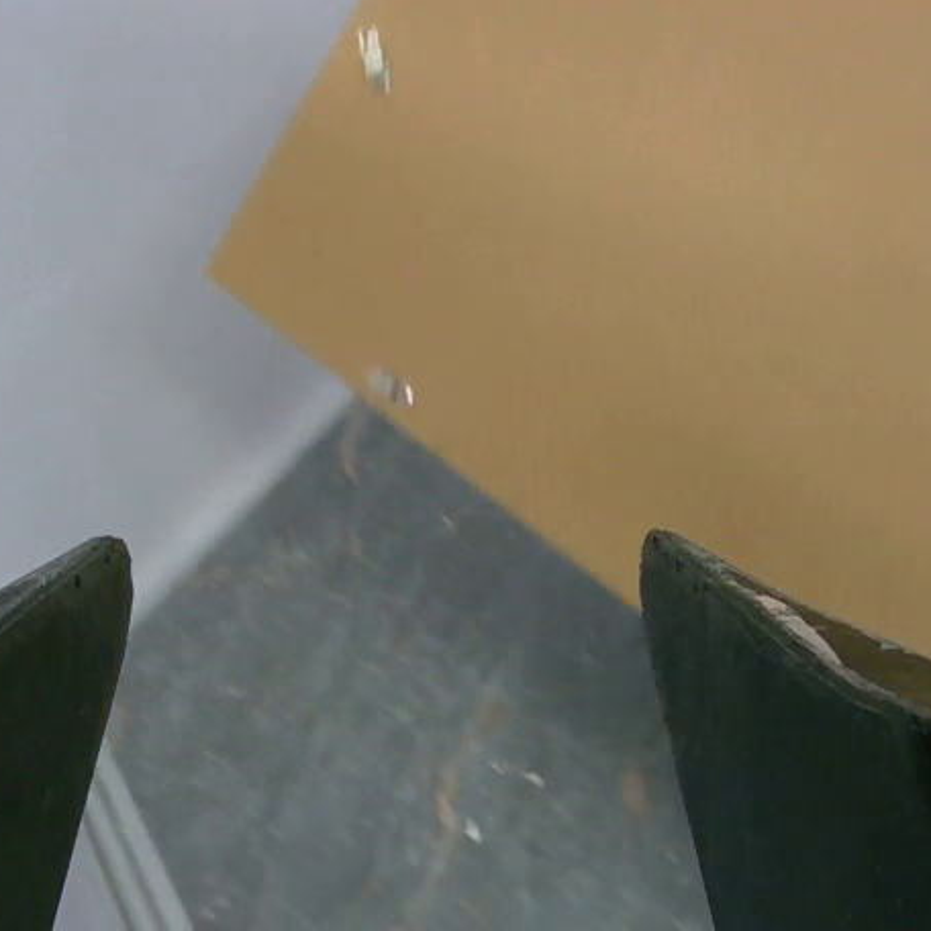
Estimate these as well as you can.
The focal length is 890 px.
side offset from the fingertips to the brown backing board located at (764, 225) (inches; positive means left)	-5
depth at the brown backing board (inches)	12
